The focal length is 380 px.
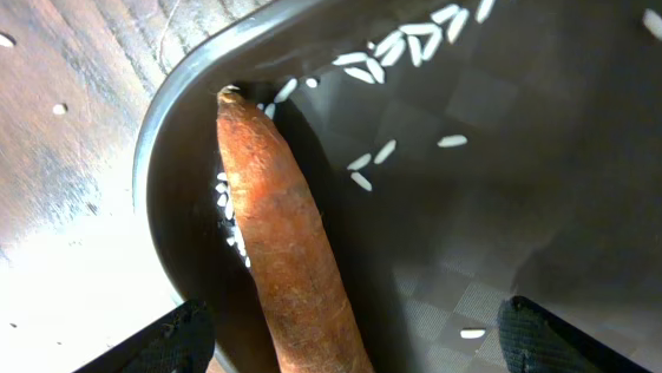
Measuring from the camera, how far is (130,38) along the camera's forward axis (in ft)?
0.309

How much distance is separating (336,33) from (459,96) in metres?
0.030

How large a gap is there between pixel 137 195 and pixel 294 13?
5.5 centimetres

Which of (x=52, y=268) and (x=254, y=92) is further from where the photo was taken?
(x=52, y=268)

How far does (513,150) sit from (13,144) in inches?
5.32

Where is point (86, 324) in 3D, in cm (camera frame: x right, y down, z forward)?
(-8.4, 4.7, 13.6)

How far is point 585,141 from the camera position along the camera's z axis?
0.082 meters

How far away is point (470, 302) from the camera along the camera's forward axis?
104mm

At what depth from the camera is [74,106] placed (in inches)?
4.12

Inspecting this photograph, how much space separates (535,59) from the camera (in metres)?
0.078

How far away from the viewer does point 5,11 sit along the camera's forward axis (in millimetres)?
98

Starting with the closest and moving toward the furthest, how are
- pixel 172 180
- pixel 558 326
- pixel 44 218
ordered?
pixel 558 326 < pixel 172 180 < pixel 44 218

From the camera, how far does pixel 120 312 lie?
13.1 centimetres

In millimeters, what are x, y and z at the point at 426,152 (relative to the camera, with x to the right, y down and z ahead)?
(23, -8, 90)

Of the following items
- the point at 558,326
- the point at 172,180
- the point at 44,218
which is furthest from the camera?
the point at 44,218

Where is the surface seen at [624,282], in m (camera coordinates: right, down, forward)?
(0.076, 0.025, 0.094)

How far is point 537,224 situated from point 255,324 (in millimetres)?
82

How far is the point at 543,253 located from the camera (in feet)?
0.310

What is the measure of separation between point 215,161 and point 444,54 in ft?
0.198

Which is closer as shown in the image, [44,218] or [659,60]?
[659,60]

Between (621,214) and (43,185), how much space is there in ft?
0.516

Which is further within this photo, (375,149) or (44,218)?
(44,218)

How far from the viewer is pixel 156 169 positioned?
9.0 centimetres
